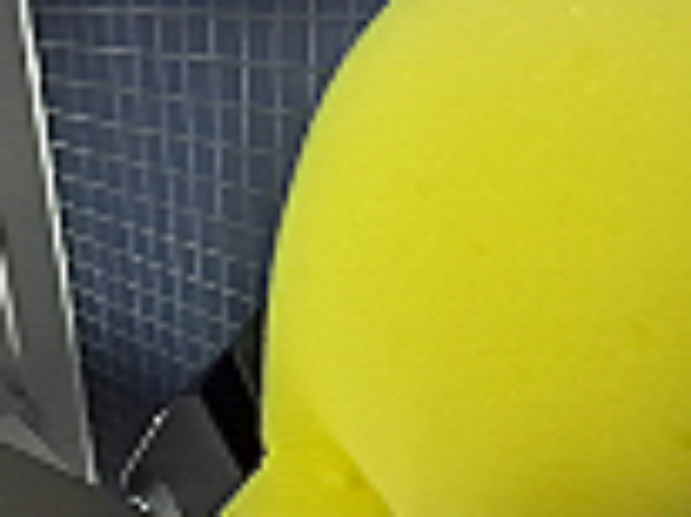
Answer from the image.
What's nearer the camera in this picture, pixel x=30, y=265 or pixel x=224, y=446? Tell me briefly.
Going with pixel x=224, y=446.
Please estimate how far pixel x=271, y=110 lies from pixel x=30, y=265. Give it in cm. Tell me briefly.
roughly 63.0 centimeters
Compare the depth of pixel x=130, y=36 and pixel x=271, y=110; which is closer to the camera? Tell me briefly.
Should be pixel x=271, y=110.
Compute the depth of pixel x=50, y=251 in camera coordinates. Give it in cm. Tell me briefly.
109.7 centimeters, roughly.
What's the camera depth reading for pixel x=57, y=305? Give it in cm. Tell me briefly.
It's 113.4 centimeters away.
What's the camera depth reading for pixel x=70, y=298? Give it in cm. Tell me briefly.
Depth: 114.4 centimeters.
